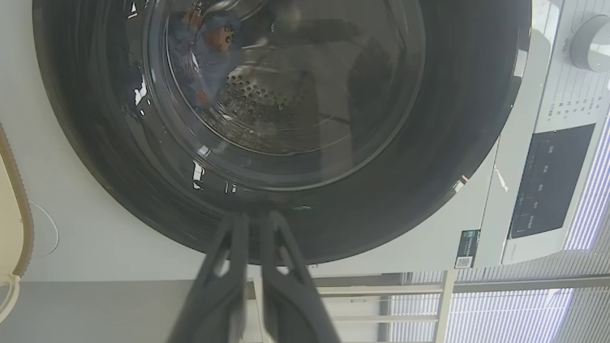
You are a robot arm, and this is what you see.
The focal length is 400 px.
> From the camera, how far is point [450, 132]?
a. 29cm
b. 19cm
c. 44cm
c
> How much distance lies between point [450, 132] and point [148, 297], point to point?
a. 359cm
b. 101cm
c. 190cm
b
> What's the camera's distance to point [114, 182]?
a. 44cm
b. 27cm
a
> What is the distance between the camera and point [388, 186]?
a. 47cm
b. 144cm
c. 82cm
a
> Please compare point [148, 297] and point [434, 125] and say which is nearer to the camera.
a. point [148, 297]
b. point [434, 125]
b
